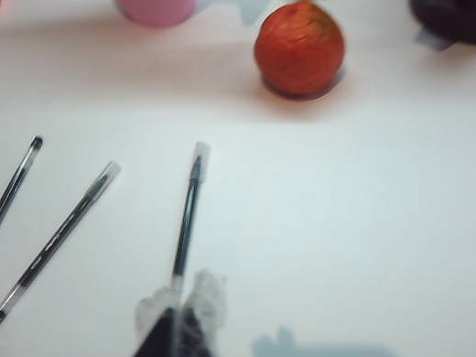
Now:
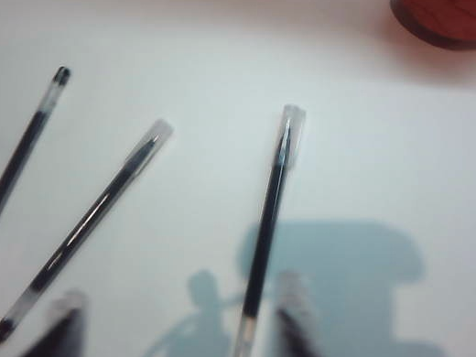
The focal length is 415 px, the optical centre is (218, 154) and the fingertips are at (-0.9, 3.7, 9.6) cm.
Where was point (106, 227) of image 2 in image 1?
[74, 237]
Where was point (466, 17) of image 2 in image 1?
[294, 79]
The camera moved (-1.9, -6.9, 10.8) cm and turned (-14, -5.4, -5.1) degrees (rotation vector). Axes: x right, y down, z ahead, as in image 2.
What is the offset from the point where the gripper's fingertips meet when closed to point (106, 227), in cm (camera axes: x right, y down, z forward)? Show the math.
Match in image 1: (74, 237)
Lens distortion: small
Without the rotation = (74, 237) rotated by (14, 5.4, 5.1) degrees = (116, 123)
Disparity in y = 123 − 227 = -104 px
Pixels from centre = 123 − 154 = -31 px
Depth = (focal length × move down − pixels from centre × move ahead) / disparity = (415 × (-6.9) − (-31) × 10.8) / (-104) = (-2863.5 − (-334.8)) / (-104) = -2528.7 / (-104) = 24.3 cm
Right of the camera = (x − centre x) × depth / focal length = (106 − 218) × 24.3 / 415 = -6.6 cm
Down from the camera = (y − centre y) × depth / focal length = (227 − 154) × 24.3 / 415 = 4.3 cm
Offset = (right, down, depth) − fingertips = (-6.6, 4.3, 24.3) − (-0.9, 3.7, 9.6) = (-5.7, 0.6, 14.7) cm
If I closed now, would that point be between the fingertips? no
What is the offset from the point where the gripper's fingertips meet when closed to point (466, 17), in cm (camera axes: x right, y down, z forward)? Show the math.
Match in image 1: (294, 79)
Lens distortion: small
Without the rotation = (294, 79) rotated by (14, 5.4, 5.1) degrees = (355, -26)
Disparity in x = 355 − 466 = -111 px
Pixels from centre = 355 − 218 = 137 px
Depth = (focal length × move right − pixels from centre × move ahead) / disparity = (415 × (-1.9) − 137 × 10.8) / (-111) = (-788.5 − 1479.6) / (-111) = -2268.1 / (-111) = 20.4 cm
Right of the camera = (x − centre x) × depth / focal length = (466 − 218) × 20.4 / 415 = 12.2 cm
Down from the camera = (y − centre y) × depth / focal length = (17 − 154) × 20.4 / 415 = -6.7 cm
Offset = (right, down, depth) − fingertips = (12.2, -6.7, 20.4) − (-0.9, 3.7, 9.6) = (13.1, -10.4, 10.8) cm
If I closed now, would that point be between the fingertips? no
